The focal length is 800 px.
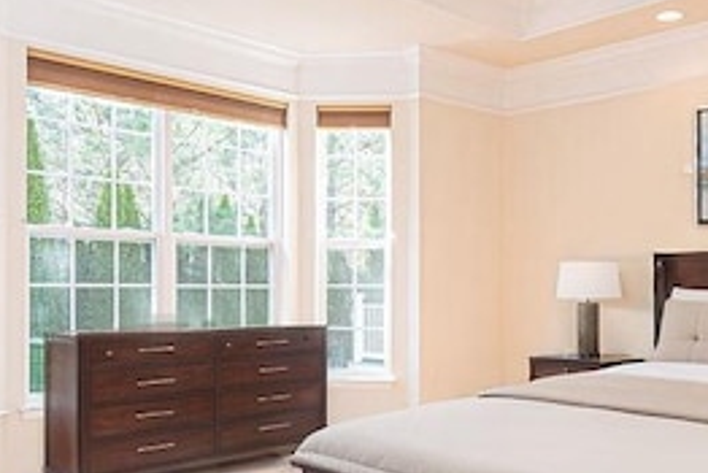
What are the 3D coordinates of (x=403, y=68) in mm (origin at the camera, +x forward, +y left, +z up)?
(5639, -369, 1141)

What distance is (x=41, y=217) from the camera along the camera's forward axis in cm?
473

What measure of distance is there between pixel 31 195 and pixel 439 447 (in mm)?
3130

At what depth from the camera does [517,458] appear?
2300mm

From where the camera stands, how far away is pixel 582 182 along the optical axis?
5523mm

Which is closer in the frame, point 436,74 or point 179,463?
point 179,463

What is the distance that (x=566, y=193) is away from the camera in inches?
221

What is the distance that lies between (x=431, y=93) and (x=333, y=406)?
228 centimetres

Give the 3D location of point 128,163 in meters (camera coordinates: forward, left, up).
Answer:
(5.11, 1.35, 0.43)

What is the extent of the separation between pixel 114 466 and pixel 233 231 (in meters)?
1.83

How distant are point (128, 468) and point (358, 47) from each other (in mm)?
3030

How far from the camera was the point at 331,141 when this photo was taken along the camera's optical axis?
5852 millimetres

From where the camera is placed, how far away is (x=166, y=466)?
4517 mm

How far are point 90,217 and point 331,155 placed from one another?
1.73 m

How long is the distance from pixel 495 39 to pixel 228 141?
1898 millimetres

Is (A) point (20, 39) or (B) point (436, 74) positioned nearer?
(A) point (20, 39)

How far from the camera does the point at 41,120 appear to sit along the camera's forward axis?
4777 mm

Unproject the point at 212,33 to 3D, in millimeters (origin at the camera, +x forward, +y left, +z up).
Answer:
(5297, 868, 1263)

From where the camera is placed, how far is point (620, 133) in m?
5.31

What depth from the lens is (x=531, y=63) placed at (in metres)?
5.81

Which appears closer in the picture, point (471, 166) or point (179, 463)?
point (179, 463)
